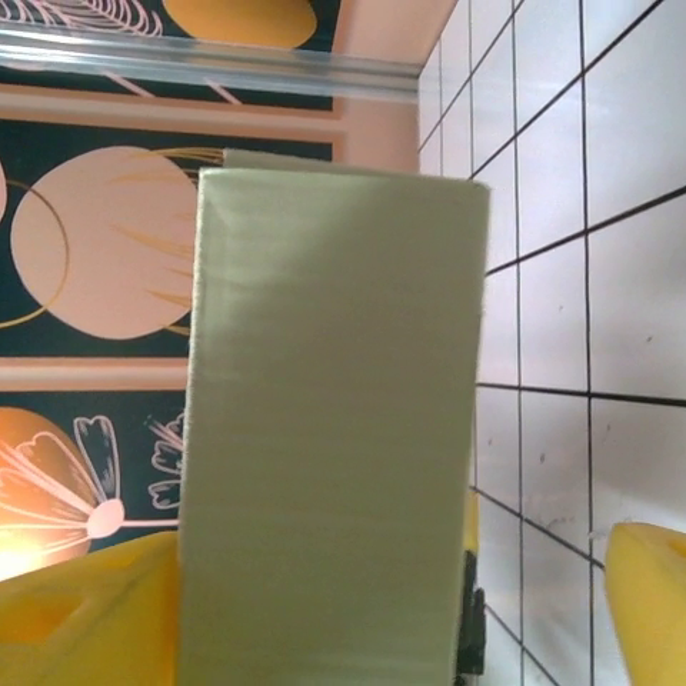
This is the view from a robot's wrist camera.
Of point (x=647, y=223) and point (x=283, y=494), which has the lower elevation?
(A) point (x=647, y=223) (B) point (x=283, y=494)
(A)
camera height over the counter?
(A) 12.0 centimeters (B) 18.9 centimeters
(B)
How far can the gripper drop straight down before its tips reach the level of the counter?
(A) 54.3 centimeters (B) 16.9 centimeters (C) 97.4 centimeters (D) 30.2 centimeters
(B)
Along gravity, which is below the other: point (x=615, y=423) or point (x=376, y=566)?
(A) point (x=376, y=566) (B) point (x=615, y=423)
(B)
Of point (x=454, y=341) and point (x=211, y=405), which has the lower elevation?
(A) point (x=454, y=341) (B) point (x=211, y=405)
(A)
